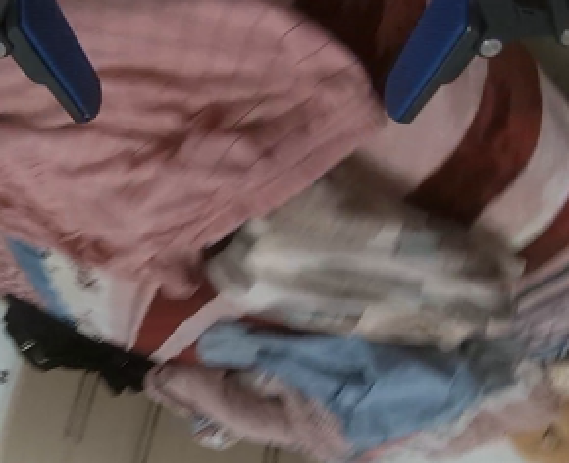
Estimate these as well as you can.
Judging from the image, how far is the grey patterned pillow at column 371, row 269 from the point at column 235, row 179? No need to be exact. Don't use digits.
Five inches.
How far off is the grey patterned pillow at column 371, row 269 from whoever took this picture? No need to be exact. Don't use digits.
Nine inches.
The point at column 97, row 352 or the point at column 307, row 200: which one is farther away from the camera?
The point at column 97, row 352.
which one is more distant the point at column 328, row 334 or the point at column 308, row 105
The point at column 328, row 334.
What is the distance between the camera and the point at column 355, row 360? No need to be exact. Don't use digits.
Eighteen inches.
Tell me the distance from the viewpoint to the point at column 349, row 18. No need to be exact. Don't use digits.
Six inches.
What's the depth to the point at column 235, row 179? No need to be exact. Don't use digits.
Seven inches.
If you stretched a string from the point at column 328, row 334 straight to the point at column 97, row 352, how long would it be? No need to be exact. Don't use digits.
Thirty-seven inches.
